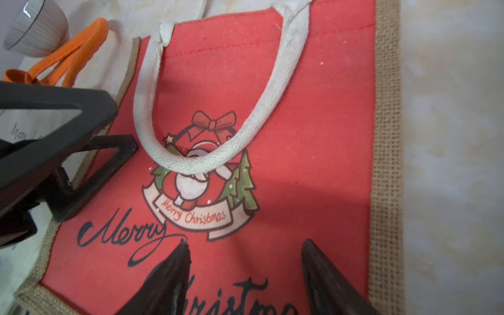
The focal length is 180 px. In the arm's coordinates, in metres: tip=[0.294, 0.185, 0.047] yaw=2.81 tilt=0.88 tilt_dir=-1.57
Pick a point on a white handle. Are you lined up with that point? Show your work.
White handle: at (296, 10)
Spot straight below the gripper: (260, 246)
Gap right in the picture: about 0.039 m
Gap up in the picture: about 0.153 m
Picture right, in the arm's axes = (cos(yaw), sin(yaw)) = (cos(2.81), sin(2.81)) = (-0.946, 0.326)
Picture up, in the arm's axes = (-sin(yaw), cos(yaw)) = (-0.326, -0.946)
Move = gap right * picture right + gap up * picture up = 0.039 * (-0.946, 0.326) + 0.153 * (-0.326, -0.946) = (-0.087, -0.132) m
Target = tip + move = (0.294, 0.185) + (-0.087, -0.132) = (0.207, 0.053) m
Length of the move = sqrt((-0.087)^2 + (-0.132)^2) = 0.158 m
Lined up (within 0.02 m)? 0.158 >= 0.02, so no
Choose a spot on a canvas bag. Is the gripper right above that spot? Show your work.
Canvas bag: at (294, 192)
Spot straight below the gripper: (260, 246)
Gap right in the picture: about 0.025 m
Gap up in the picture: about 0.032 m
Picture right, in the arm's axes = (cos(yaw), sin(yaw)) = (cos(2.81), sin(2.81)) = (-0.946, 0.326)
Picture up, in the arm's axes = (-sin(yaw), cos(yaw)) = (-0.326, -0.946)
Move = gap right * picture right + gap up * picture up = 0.025 * (-0.946, 0.326) + 0.032 * (-0.326, -0.946) = (-0.034, -0.022) m
Target = tip + move = (0.294, 0.185) + (-0.034, -0.022) = (0.260, 0.163) m
Length of the move = sqrt((-0.034)^2 + (-0.022)^2) = 0.040 m
Lined up (within 0.02 m)? 0.040 >= 0.02, so no
